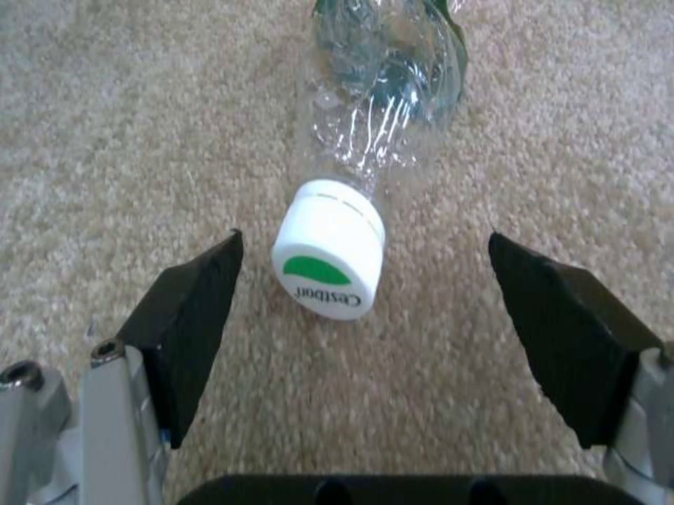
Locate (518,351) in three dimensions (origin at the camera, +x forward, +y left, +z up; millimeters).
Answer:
(121, -65, -27)

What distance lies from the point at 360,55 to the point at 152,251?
10.1 cm

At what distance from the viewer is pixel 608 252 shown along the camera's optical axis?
0.140 metres

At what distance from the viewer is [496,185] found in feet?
0.504

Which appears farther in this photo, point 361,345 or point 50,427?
point 361,345

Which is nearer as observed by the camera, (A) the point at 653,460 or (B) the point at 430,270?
(A) the point at 653,460

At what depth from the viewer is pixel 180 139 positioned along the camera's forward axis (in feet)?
0.545

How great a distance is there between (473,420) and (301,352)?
2.32 inches

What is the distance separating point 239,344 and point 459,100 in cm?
14.3

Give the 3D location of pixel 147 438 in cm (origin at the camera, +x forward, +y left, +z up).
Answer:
(6.8, 3.8, -2.8)

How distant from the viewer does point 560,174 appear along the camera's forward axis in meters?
0.157

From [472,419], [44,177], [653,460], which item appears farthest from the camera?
[44,177]

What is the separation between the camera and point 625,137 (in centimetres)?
16.8

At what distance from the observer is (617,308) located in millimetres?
82

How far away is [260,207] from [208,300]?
54 mm

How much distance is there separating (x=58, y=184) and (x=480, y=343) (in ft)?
0.611

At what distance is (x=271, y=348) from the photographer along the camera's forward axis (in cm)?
12.0

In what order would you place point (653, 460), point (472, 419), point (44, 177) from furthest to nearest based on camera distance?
1. point (44, 177)
2. point (472, 419)
3. point (653, 460)

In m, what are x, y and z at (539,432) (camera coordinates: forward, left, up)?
(0.109, -0.065, -0.044)

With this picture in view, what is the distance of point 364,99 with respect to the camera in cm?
12.7

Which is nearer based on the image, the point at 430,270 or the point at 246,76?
the point at 430,270

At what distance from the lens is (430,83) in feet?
0.441

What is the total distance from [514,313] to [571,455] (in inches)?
1.45
